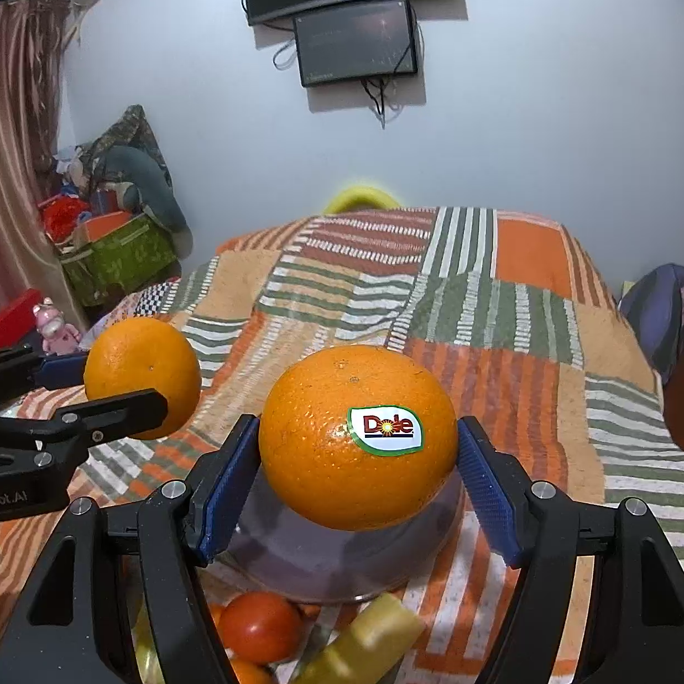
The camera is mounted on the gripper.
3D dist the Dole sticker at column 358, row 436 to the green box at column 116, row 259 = 1.527 m
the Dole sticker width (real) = 0.014 m
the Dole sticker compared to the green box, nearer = the Dole sticker
